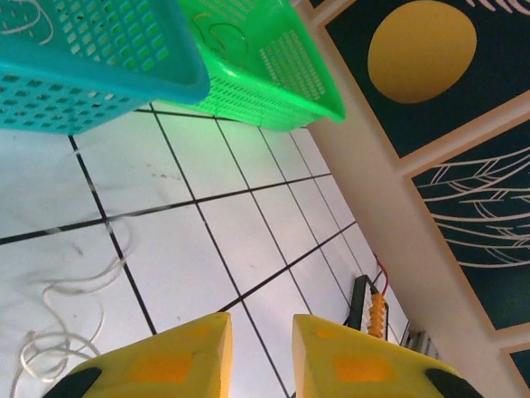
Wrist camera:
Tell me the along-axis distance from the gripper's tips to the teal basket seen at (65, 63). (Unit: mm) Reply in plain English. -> In the pointing direction, the distance still to close between the jaws and the teal basket seen at (65, 63) is 93 mm.
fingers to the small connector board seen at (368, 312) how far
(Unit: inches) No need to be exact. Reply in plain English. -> The straight-line distance between the gripper tips and the small connector board seen at (368, 312) is 17 in.
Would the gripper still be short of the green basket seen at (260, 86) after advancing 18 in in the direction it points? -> No.
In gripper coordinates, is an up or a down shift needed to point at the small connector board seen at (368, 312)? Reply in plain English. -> For pointing at the small connector board seen at (368, 312), the required vertical shift in the gripper's frame is down.
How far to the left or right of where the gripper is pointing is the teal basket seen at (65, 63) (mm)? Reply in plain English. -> The left/right displacement of the teal basket seen at (65, 63) relative to the tool tip is 84 mm left.
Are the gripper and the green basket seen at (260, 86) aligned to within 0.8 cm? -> No.
